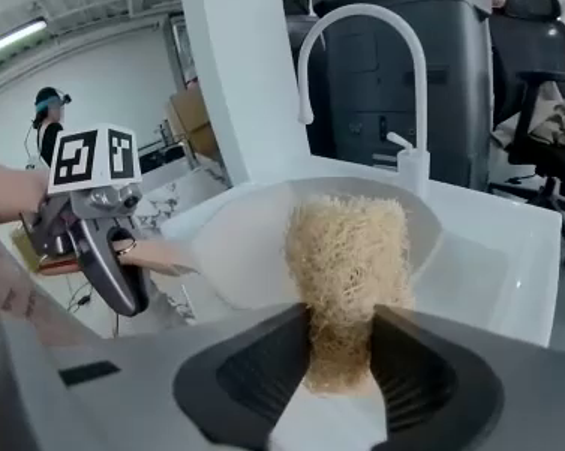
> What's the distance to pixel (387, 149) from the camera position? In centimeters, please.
about 67.4 cm
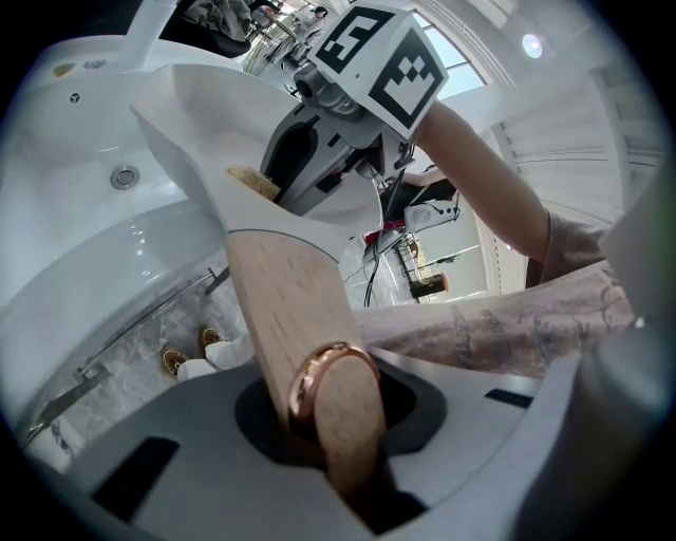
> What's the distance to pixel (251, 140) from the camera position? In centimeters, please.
about 20.2 cm
